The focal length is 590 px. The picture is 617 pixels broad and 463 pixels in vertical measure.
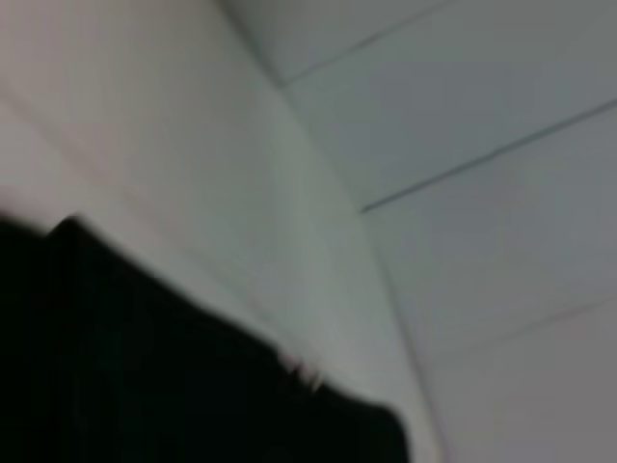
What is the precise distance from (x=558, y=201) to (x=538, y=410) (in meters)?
0.385

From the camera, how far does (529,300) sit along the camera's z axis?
101.1 centimetres

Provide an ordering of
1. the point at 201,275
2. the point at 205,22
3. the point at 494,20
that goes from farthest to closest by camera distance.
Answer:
1. the point at 494,20
2. the point at 205,22
3. the point at 201,275

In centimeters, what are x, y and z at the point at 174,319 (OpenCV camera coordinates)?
(-8.0, 5.3, 36.7)

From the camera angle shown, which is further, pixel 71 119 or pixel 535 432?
pixel 535 432

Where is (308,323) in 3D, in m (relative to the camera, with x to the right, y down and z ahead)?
(0.007, 0.093, 0.615)

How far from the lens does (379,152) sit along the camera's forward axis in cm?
116.6

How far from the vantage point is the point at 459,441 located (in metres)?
0.950

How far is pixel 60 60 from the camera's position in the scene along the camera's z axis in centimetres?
38.6

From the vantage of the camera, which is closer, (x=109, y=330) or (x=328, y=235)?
(x=109, y=330)

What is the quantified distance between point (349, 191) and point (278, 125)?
1.242 feet

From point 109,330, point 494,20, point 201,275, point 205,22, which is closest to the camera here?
point 109,330

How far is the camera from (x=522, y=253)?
1.063 m

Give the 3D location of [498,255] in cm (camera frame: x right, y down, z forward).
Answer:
(36.1, 3.7, 108.2)

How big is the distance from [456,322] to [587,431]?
27.1cm

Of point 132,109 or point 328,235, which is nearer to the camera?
point 132,109

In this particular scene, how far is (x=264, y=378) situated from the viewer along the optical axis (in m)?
0.447

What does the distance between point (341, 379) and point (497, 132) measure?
71.8 cm

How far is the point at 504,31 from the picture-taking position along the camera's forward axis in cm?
98.3

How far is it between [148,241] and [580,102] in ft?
3.283

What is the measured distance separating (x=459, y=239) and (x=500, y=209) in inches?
3.75

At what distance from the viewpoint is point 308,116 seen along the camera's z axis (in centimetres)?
106.7

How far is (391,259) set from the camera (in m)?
1.195
